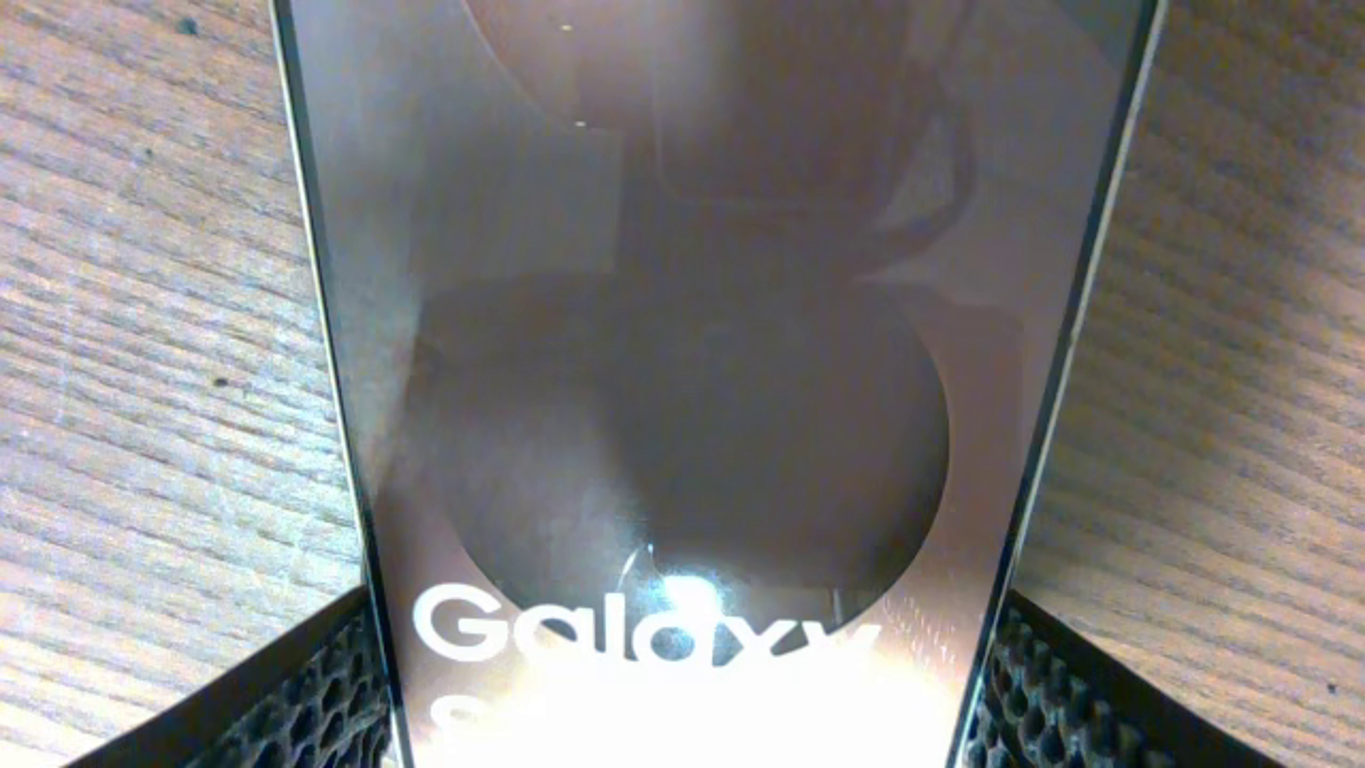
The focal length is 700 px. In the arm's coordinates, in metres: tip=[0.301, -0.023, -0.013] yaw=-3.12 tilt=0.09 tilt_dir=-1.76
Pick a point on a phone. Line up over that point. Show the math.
Phone: pixel (709, 222)
Where the gripper would land: (680, 629)
Gap right in the image ≈ 0.002 m
Gap up in the image ≈ 0.056 m
Image right, in the arm's axes = (cos(yaw), sin(yaw)) = (cos(-3.12), sin(-3.12)) = (-1.000, -0.022)
Image up, in the arm's axes = (-sin(yaw), cos(yaw)) = (0.022, -1.000)
Move = gap right * image right + gap up * image up = 0.002 * (-1.000, -0.022) + 0.056 * (0.022, -1.000) = (-0.001, -0.056) m
New position = tip + move = (0.301, -0.023) + (-0.001, -0.056) = (0.300, -0.079) m
Distance to move = sqrt((-0.001)^2 + (-0.056)^2) = 0.056 m
Lined up before the move (within 0.02 m)? 0.056 >= 0.02, so no
